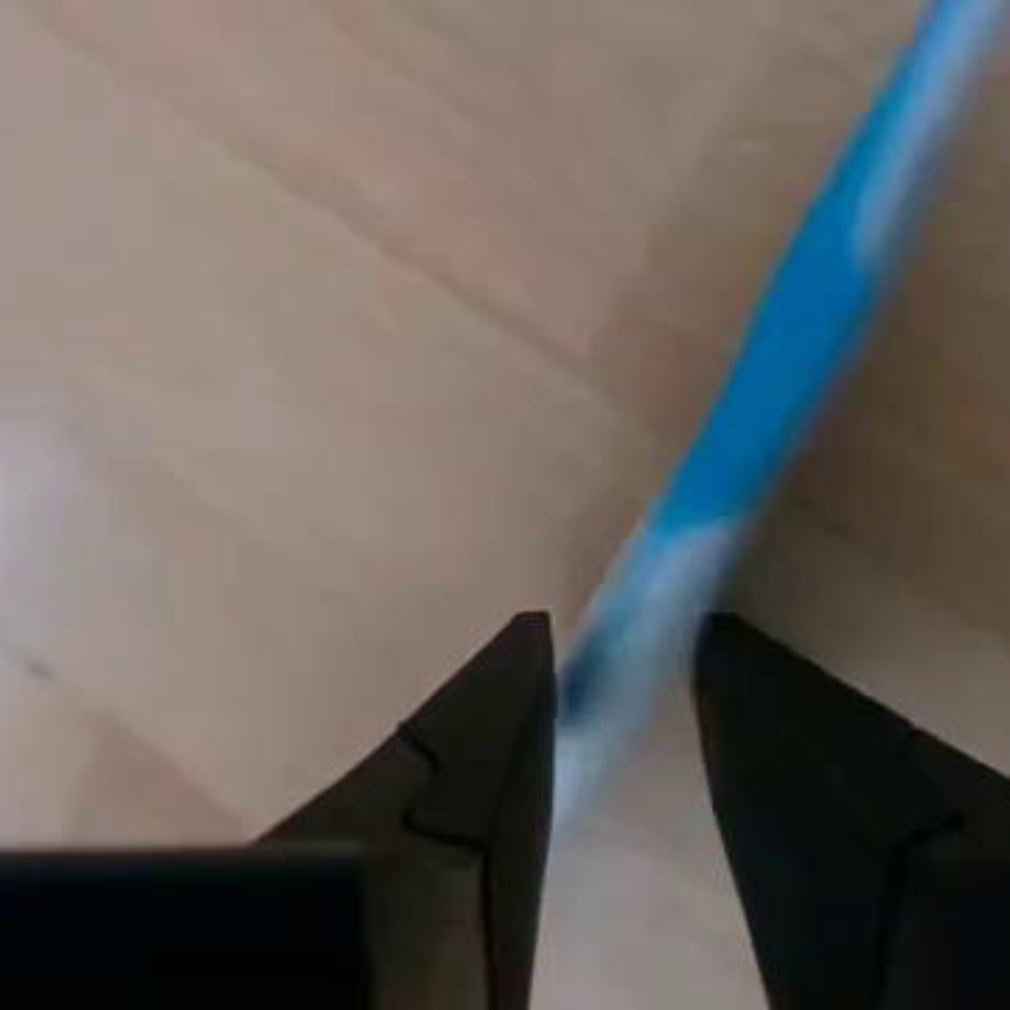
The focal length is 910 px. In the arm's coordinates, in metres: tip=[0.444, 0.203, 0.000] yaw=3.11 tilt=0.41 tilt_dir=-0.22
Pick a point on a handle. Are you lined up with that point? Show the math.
Handle: at (621, 714)
Going straight down, the gripper lands at: (642, 648)
Gap right in the image ≈ -0.004 m
Gap up in the image ≈ -0.011 m
Image right, in the arm's axes = (cos(yaw), sin(yaw)) = (cos(3.11), sin(3.11)) = (-1.000, 0.032)
Image up, in the arm's axes = (-sin(yaw), cos(yaw)) = (-0.032, -1.000)
Move = gap right × image right + gap up × image up = -0.004 × (-1.000, 0.032) + (-0.011) × (-0.032, -1.000) = (0.004, 0.011) m
Target = tip + move = (0.444, 0.203) + (0.004, 0.011) = (0.448, 0.214) m
Length of the move = √(0.004² + 0.011²) = 0.012 m
Lined up (within 0.02 m)? 0.012 < 0.02, so yes
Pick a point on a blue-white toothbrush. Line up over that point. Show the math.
Blue-white toothbrush: at (809, 310)
Going straight down, the gripper lands at: (642, 648)
Gap right in the image ≈ 0.016 m
Gap up in the image ≈ 0.041 m
Image right, in the arm's axes = (cos(yaw), sin(yaw)) = (cos(3.11), sin(3.11)) = (-1.000, 0.032)
Image up, in the arm's axes = (-sin(yaw), cos(yaw)) = (-0.032, -1.000)
Move = gap right × image right + gap up × image up = 0.016 × (-1.000, 0.032) + 0.041 × (-0.032, -1.000) = (-0.017, -0.040) m
Target = tip + move = (0.444, 0.203) + (-0.017, -0.040) = (0.427, 0.163) m
Length of the move = √((-0.017)² + (-0.040)²) = 0.043 m
Lined up before moving (within 0.02 m)? 0.043 ≥ 0.02, so no
